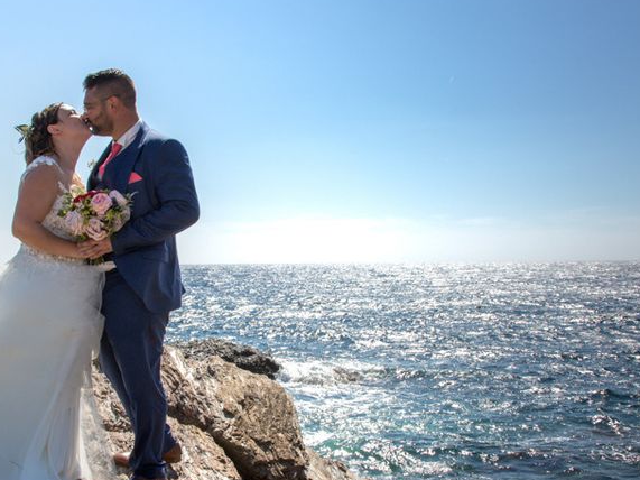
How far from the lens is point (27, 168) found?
3.78m

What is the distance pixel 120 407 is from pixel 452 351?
85.5 ft

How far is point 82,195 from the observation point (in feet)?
11.9

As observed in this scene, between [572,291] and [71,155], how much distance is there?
8440 cm

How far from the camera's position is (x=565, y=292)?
79.5 m

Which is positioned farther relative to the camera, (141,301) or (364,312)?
(364,312)

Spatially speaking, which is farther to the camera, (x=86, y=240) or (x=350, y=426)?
(x=350, y=426)

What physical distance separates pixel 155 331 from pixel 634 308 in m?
56.0

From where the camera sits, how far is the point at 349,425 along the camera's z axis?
1626 centimetres

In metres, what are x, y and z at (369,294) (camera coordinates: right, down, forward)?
(6.03, 6.89, 78.70)

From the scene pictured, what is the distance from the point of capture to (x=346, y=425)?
16.2 metres

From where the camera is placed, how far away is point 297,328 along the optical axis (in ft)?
132

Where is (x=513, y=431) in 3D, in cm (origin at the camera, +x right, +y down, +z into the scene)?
(486, 486, 1616)

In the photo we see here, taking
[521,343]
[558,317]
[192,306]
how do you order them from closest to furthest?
[521,343] < [558,317] < [192,306]

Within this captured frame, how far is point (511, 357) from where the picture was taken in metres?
28.2

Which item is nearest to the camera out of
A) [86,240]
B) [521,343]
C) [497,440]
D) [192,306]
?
[86,240]

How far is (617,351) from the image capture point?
3005 cm

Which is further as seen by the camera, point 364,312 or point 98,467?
point 364,312

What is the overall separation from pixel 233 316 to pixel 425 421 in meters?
32.5

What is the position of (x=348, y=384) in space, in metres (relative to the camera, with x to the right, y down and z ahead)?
(0.96, 5.15, 22.12)

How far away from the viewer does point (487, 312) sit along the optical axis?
51758 millimetres

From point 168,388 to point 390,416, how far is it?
12673mm

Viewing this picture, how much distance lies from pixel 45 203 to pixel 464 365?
24139 millimetres
